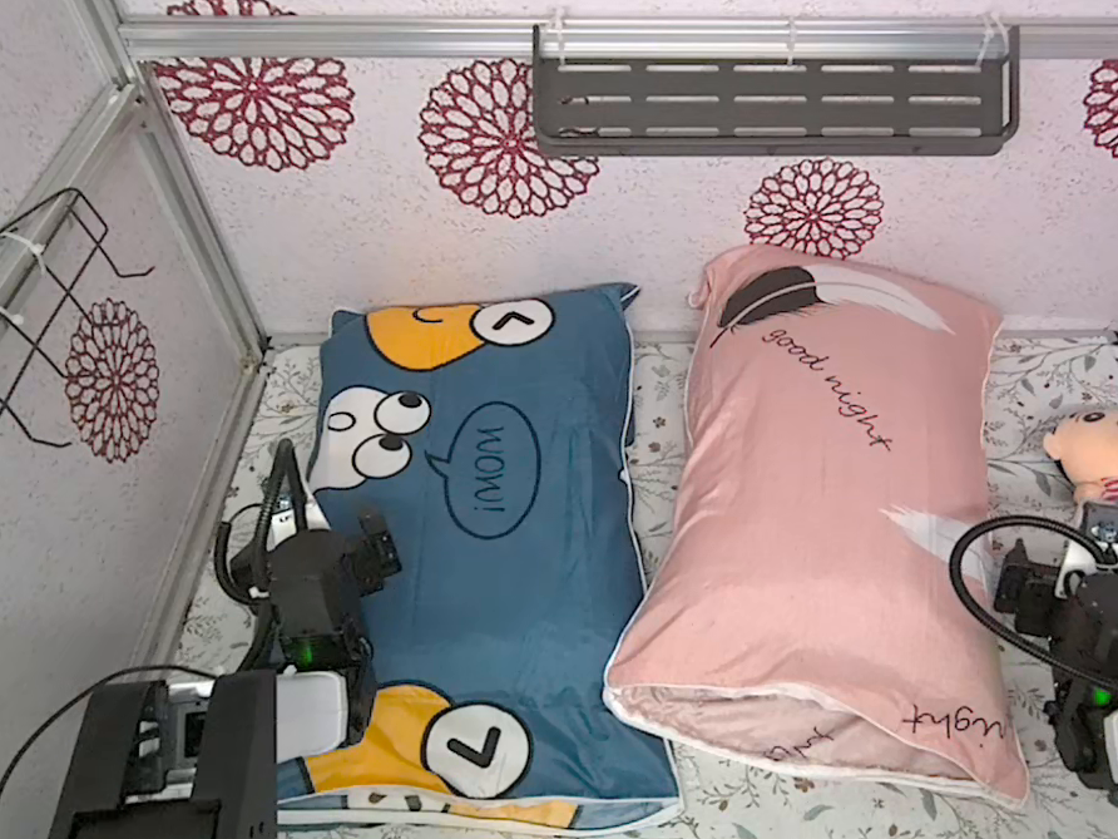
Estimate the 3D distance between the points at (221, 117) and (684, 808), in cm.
87.5
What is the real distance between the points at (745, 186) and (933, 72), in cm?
24.2
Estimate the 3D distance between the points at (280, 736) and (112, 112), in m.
0.72
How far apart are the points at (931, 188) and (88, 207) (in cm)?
89.2
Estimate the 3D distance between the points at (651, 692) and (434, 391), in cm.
42.5
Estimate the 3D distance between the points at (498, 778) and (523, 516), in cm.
25.7
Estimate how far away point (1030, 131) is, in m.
1.05
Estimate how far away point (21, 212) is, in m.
0.82
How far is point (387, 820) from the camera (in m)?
0.85
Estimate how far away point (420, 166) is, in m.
1.08
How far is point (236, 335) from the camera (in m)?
1.24
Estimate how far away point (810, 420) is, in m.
0.98
